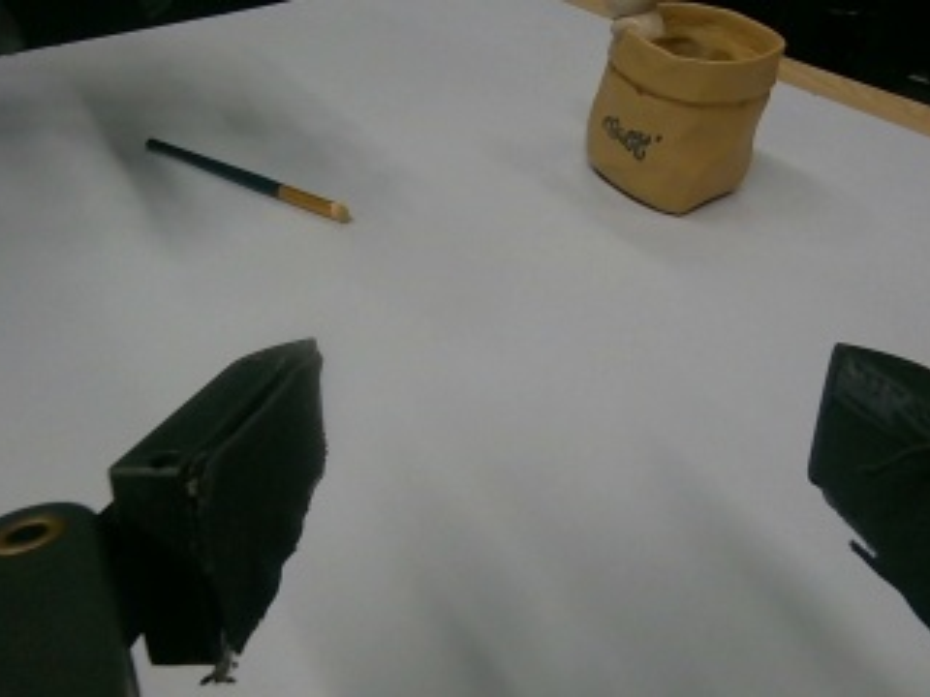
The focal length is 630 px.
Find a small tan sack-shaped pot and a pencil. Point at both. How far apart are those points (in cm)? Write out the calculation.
Small tan sack-shaped pot: pixel (687, 79), depth ≈ 26.9 cm
Pencil: pixel (277, 190), depth ≈ 32.3 cm
Gap across the image ≈ 19.8 cm
Depth gap = 32.3 − 26.9 = 5.4 cm
Total distance = √(gap across the image² + depth gap²) = √(19.8² + 5.4²) = 20.5 cm
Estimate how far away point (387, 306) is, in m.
0.27
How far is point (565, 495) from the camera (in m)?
0.20
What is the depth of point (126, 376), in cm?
24.1
